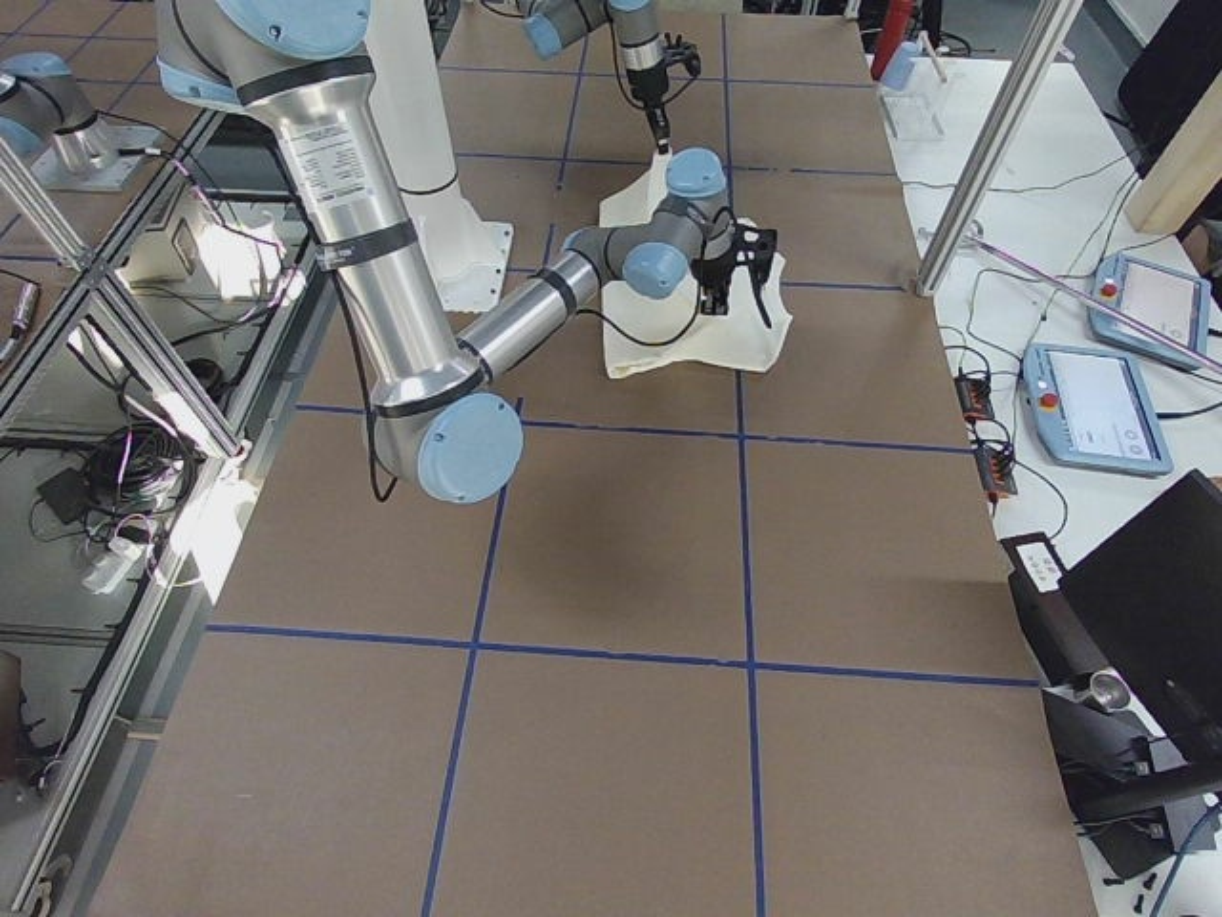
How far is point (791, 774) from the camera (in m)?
0.922
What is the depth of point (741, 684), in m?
0.986
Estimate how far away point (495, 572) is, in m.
1.084
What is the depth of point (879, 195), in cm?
162.8
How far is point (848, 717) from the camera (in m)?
0.962
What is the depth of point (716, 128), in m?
1.794
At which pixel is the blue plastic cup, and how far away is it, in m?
(896, 75), 1.975 m
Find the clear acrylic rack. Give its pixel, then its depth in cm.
(917, 111), 197.6 cm
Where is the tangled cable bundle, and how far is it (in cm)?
(113, 501), 192.9 cm
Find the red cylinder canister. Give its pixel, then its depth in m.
(894, 27), 2.009 m
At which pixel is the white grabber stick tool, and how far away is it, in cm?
(976, 232), 167.7 cm
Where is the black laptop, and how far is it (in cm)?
(1146, 606), 88.0 cm
